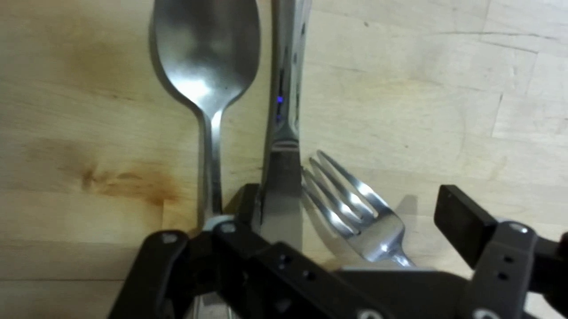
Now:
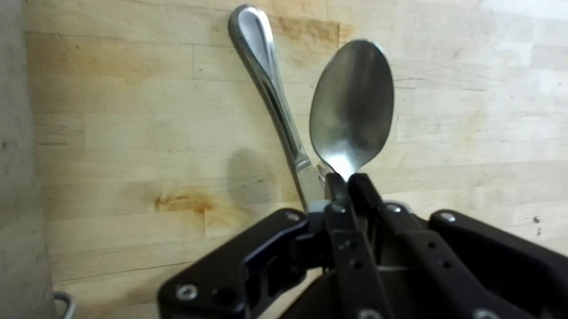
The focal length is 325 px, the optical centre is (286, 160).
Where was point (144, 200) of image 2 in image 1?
[65, 172]
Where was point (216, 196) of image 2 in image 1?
[185, 181]
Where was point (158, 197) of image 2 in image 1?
[89, 171]
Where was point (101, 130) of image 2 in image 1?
[0, 43]
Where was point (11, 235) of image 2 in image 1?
out of view
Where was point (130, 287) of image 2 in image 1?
[33, 305]
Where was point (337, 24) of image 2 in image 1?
out of view
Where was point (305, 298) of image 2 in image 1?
on the gripper
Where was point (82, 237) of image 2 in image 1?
out of view
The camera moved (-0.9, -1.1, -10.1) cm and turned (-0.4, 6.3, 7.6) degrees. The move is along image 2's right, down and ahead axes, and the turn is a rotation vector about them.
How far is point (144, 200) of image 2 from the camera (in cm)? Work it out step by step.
In image 1: (65, 172)
Lens distortion: small
Without the rotation = (65, 172) rotated by (0.4, -6.3, -7.6) degrees = (12, 205)
Shift in x = 12 - 144 = -132 px
Pixels from centre = 12 - 286 = -274 px
Depth = (focal length * move right - pixels from centre * move ahead) / shift = (325 * (-0.9) - (-274) * (-10.1)) / (-132) = (-292.5 - 2767.4) / (-132) = -3059.9 / (-132) = 23.2 cm
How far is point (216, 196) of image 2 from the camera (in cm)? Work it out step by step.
In image 1: (185, 181)
Lens distortion: small
Without the rotation = (185, 181) rotated by (0.4, -6.3, -7.6) degrees = (148, 196)
Shift in x = 148 - 216 = -68 px
Pixels from centre = 148 - 286 = -138 px
Depth = (focal length * move right - pixels from centre * move ahead) / shift = (325 * (-0.9) - (-138) * (-10.1)) / (-68) = (-292.5 - 1393.8) / (-68) = -1686.3 / (-68) = 24.8 cm
